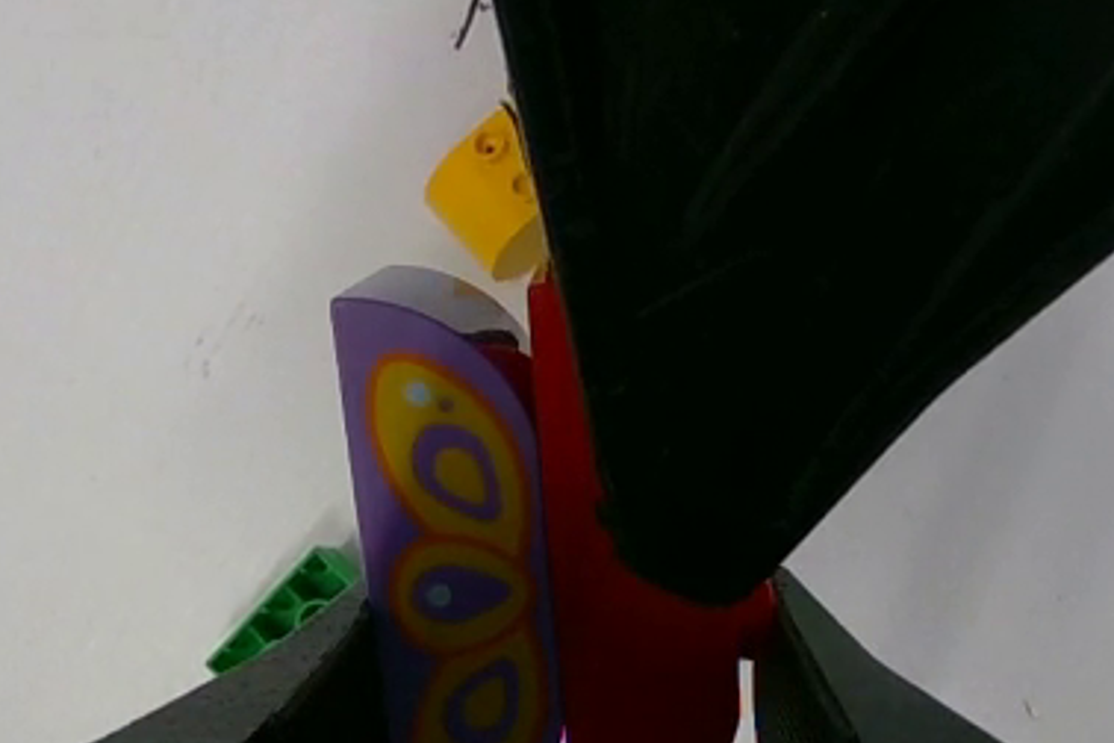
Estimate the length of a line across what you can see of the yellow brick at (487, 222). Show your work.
Actual span ≈ 4.3 cm
Edge pixels: (466, 138), (502, 281)
Span in pixels = √((502 − 466)² + (281 − 138)²) = 147 px
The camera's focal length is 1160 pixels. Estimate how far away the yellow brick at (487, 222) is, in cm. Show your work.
Depth = focal length × actual span ÷ span in pixels = 1160 × 4.3 ÷ 147 = 33.9 cm
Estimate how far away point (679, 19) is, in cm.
7.9
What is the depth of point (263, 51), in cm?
37.6
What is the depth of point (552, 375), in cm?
11.4
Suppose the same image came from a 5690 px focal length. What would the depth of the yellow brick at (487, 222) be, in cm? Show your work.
Depth = focal length × actual span ÷ span in pixels = 5690 × 4.3 ÷ 147 = 166.4 cm
